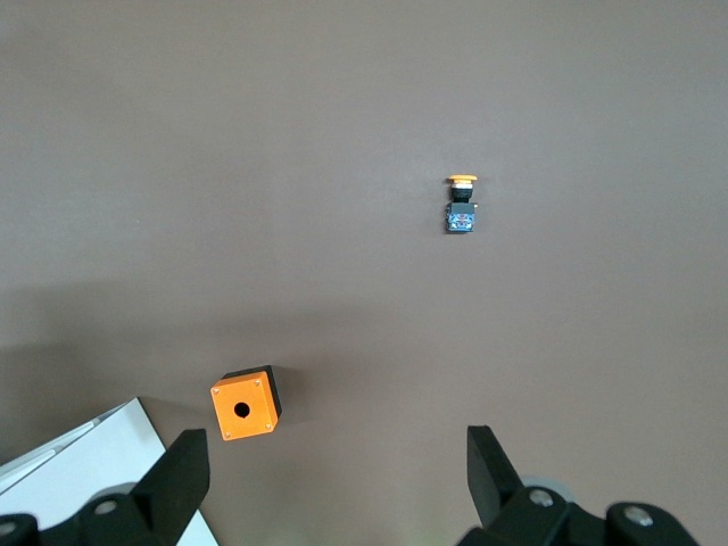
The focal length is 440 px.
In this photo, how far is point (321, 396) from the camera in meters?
0.660

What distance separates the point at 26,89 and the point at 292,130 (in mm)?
384

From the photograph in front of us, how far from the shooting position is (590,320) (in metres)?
0.641

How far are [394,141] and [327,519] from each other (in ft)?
1.902

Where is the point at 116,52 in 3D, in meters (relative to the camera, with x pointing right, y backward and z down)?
(-0.352, -0.613, -0.313)

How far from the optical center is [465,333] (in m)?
0.646

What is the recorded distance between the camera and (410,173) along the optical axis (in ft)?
2.045

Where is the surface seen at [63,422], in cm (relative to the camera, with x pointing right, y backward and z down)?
(-46.6, -66.9, 22.7)

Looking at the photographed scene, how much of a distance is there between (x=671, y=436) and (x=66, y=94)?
1.019 meters

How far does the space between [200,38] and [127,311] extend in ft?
1.332

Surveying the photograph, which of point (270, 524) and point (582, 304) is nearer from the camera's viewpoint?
point (582, 304)

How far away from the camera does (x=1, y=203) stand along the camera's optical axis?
2.090 ft

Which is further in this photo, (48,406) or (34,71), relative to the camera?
(48,406)

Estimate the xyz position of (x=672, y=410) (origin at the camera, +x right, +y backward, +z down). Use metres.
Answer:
(0.459, -0.653, 0.203)

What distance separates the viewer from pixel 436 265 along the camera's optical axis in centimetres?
63.7

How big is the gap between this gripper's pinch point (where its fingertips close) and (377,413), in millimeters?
520

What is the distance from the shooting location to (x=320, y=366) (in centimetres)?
65.5

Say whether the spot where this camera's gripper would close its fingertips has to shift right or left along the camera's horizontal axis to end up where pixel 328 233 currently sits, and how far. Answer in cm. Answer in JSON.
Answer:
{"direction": "left", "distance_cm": 4.4}

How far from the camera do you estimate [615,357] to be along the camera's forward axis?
64.6 centimetres

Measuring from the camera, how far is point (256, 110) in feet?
2.028

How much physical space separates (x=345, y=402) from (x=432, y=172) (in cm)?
36.1

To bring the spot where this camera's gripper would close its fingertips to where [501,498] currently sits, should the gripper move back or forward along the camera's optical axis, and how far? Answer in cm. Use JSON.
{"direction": "back", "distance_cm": 5.0}

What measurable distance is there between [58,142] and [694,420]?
1021mm

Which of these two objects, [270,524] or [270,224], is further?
[270,524]

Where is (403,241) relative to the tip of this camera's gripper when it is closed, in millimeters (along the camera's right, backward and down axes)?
(63, -470, -107)
